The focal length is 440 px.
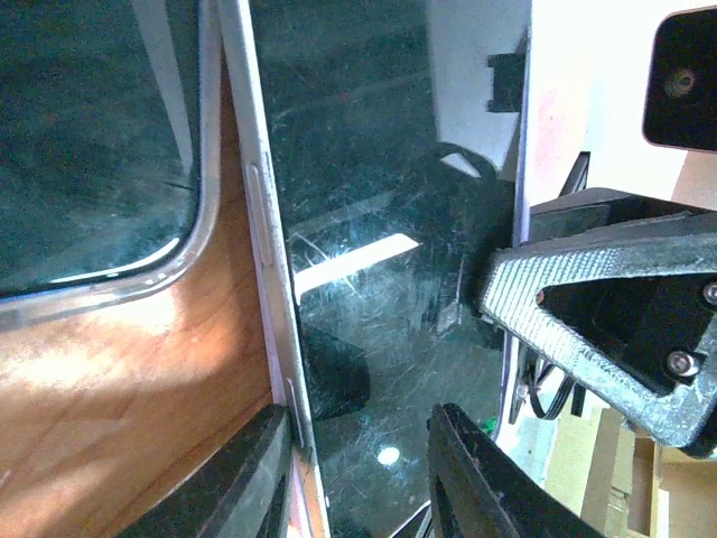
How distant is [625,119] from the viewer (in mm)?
536

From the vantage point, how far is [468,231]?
0.112 metres

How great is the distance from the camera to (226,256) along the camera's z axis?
8.4cm

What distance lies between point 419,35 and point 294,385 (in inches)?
2.75

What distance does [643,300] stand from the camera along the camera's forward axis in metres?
0.136

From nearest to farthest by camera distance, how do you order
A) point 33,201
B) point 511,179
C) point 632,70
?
point 33,201, point 511,179, point 632,70

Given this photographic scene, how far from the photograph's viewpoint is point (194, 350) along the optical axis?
8.1 centimetres

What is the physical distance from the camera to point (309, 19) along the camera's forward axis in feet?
0.216

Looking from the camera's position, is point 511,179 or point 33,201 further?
point 511,179

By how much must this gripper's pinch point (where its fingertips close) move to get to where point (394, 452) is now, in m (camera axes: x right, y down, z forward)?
(0.009, 0.013, 0.019)

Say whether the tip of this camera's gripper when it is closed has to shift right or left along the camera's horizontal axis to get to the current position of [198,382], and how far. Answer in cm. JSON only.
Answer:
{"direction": "left", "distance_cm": 3.1}

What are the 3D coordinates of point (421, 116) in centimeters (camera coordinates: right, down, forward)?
(1.3, -3.1, 8.7)

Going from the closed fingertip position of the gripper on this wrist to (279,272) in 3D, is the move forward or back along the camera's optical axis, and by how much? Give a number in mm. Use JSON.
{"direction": "back", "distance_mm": 20}

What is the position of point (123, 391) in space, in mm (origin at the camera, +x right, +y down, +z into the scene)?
(-37, 20, 70)

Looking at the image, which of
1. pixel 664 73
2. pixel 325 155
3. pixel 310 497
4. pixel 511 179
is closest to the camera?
pixel 325 155

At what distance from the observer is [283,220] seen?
0.073 m

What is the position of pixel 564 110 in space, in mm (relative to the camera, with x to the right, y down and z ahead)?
(189, -144, 392)

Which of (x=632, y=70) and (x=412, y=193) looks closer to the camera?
(x=412, y=193)

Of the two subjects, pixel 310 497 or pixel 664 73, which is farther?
pixel 664 73

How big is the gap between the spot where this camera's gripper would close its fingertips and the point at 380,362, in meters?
0.015

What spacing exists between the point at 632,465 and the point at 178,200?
4.157 metres

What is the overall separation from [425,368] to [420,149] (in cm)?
5.6

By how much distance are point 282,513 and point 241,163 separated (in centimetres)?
6.8

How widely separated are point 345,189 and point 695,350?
10.8 centimetres

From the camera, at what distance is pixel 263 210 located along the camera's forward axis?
2.81 inches

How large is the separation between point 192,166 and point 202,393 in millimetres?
43

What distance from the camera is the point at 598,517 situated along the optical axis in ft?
10.165
